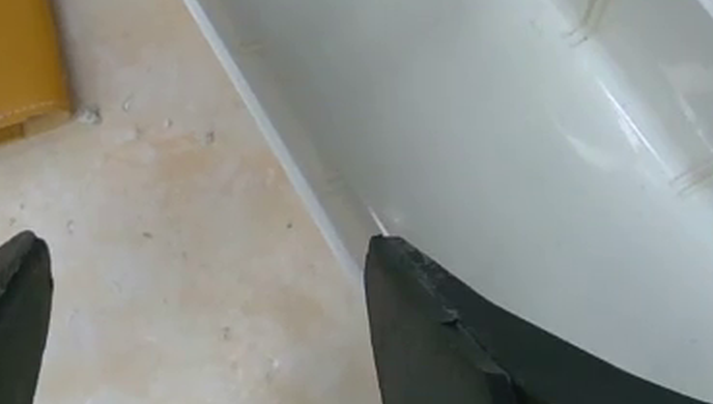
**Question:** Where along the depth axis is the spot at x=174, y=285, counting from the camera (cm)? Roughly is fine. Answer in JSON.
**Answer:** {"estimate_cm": 27}

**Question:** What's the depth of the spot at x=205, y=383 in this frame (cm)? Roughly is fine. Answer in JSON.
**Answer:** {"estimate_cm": 27}

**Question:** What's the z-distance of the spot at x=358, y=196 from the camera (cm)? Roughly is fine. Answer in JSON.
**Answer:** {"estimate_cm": 27}

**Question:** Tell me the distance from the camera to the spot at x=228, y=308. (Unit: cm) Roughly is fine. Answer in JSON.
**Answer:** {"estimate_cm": 27}

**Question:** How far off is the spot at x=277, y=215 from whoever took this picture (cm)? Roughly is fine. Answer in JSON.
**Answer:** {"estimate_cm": 27}

